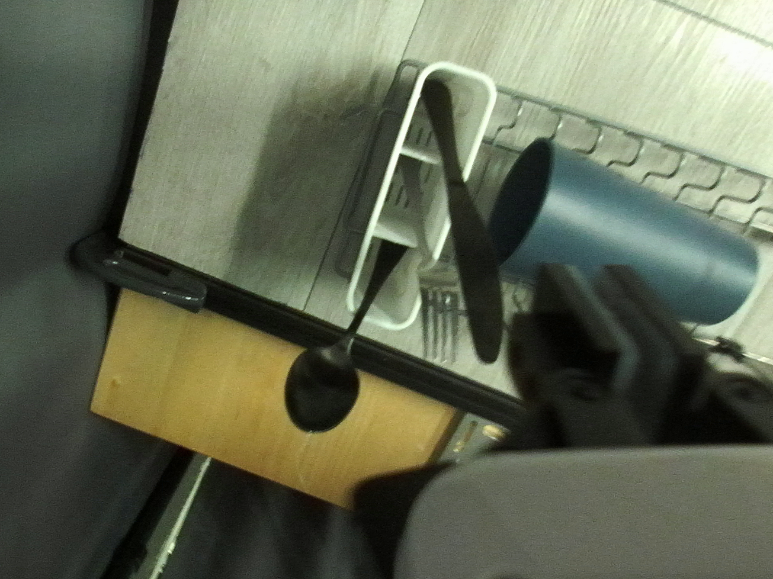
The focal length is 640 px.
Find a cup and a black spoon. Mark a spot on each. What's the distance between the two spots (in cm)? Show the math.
Cup: pixel (579, 218), depth ~ 36.0 cm
Black spoon: pixel (322, 382), depth ~ 36.8 cm
Offset in the image plane ~ 17.3 cm
Depth offset = 36.8 - 36.0 = 0.8 cm
Straight-line distance = sqrt(offset in the image plane**2 + depth offset**2) = sqrt(17.3**2 + 0.8**2) = 17.3 cm
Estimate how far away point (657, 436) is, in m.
0.13
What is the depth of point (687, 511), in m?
0.07
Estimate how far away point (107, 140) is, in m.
0.45
